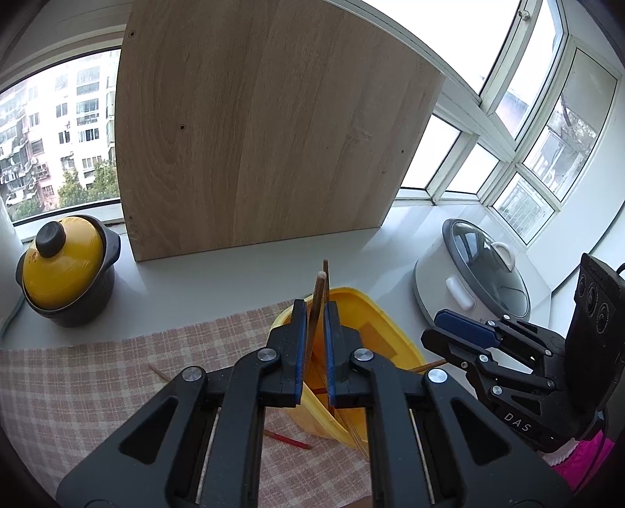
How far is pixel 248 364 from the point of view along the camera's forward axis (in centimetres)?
7.2

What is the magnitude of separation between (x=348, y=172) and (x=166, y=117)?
0.32 m

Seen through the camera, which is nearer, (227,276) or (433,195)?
(227,276)

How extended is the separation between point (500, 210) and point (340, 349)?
170.4 centimetres

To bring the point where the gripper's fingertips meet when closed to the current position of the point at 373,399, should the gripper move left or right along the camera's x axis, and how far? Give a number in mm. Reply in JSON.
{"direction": "right", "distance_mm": 18}

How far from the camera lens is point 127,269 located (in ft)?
0.97

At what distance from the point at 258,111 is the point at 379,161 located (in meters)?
0.27

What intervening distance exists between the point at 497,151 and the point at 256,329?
4.139ft

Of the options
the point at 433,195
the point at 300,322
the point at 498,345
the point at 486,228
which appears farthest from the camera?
the point at 486,228

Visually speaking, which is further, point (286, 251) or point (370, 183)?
point (370, 183)

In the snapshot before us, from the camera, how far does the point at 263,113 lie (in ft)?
0.91

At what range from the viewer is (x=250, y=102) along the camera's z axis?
0.26 m

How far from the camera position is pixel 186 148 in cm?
25.4

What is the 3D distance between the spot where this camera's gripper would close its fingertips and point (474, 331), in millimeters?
129

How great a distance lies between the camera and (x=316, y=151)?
1.184ft

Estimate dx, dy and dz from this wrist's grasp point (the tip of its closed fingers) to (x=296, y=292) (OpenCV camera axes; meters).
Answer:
(-0.028, 0.038, 0.255)

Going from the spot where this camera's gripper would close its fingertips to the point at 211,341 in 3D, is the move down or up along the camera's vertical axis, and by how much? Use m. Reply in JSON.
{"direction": "down", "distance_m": 0.090}

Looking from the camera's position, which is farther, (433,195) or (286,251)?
(433,195)

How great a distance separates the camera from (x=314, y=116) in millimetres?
316

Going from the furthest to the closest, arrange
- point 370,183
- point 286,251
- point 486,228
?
point 486,228
point 370,183
point 286,251

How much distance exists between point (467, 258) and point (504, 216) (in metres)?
1.27

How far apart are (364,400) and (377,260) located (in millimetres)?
465

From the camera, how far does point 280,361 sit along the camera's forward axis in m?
0.08

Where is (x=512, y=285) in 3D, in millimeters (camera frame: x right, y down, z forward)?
(420, 81, 377)

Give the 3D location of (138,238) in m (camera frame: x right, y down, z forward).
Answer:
(-0.261, -0.013, 0.290)

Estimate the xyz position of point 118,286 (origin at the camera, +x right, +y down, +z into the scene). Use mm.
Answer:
(-296, 59, 272)

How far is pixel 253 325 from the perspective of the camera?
0.32 meters
